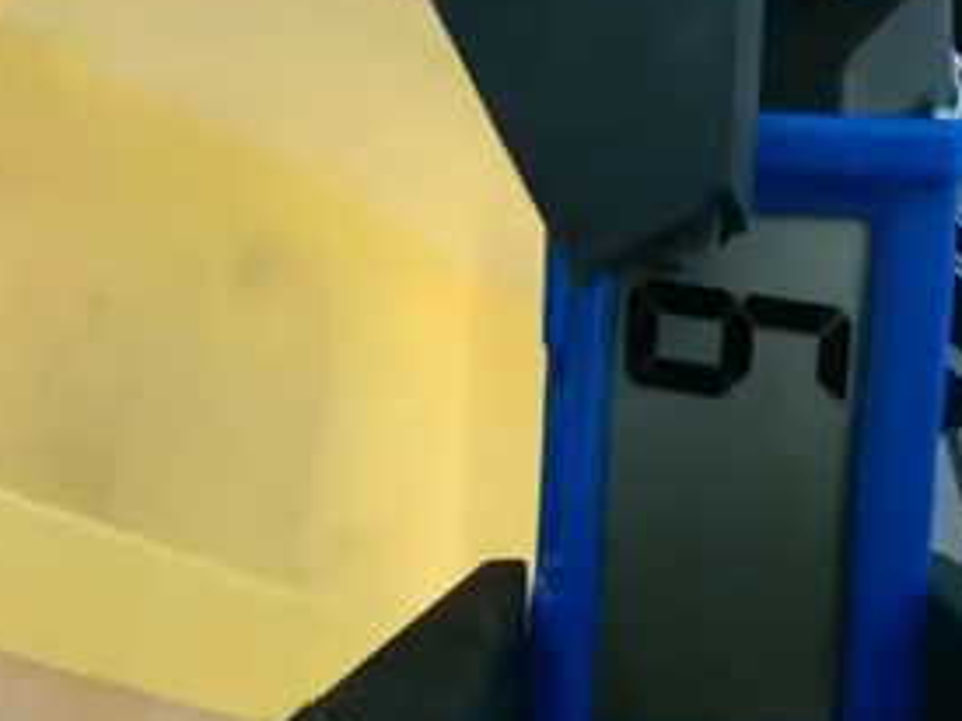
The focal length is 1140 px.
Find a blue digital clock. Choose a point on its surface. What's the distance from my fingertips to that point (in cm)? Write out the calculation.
Where the fingertips would meet: pixel (706, 594), depth ~ 11.0 cm
Blue digital clock: pixel (750, 365), depth ~ 9.4 cm
Ahead = object depth - fingertip depth = 9.4 - 11.0 = -1.6 cm
Right of the fingertips ~ 0.2 cm
Down from the fingertips ~ -2.2 cm
Straight-line distance = sqrt(ahead**2 + right**2 + down**2) = sqrt((-1.6)**2 + 0.2**2 + (-2.2)**2) = 2.7 cm
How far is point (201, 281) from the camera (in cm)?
29.7
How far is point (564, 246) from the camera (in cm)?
9.4
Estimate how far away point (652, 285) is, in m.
0.094
